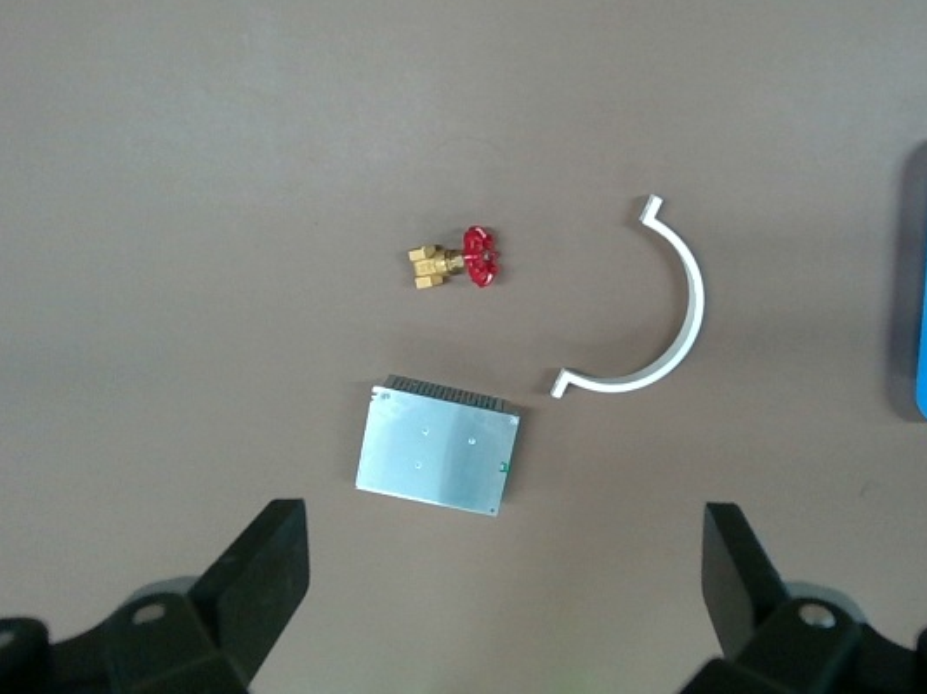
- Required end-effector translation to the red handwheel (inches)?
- Left 1.8 inches; up 1.9 inches; forward 15.8 inches.
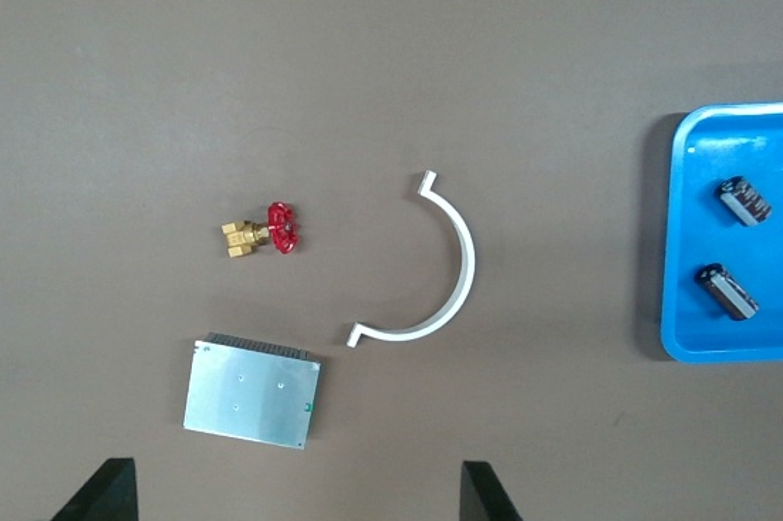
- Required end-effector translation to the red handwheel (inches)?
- Left 1.6 inches; up 3.3 inches; forward 15.0 inches.
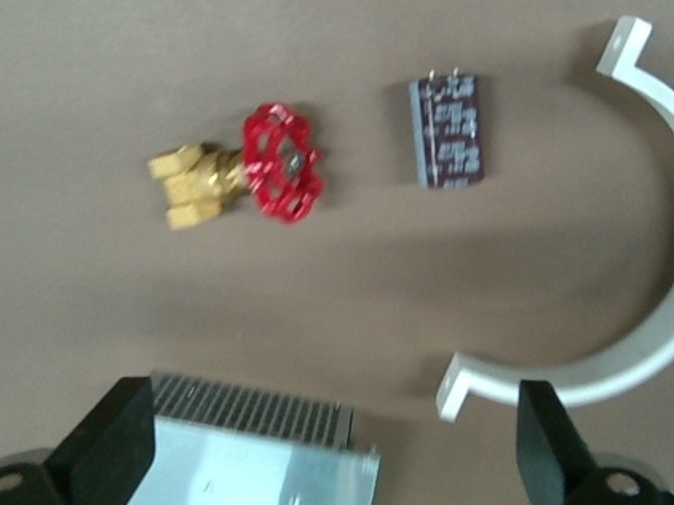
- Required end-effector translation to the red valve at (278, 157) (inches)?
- Left 1.1 inches; up 2.5 inches; forward 3.7 inches.
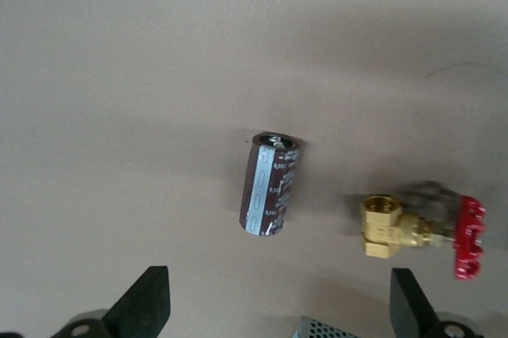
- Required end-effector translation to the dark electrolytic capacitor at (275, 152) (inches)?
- Left 0.2 inches; up 2.1 inches; forward 2.5 inches.
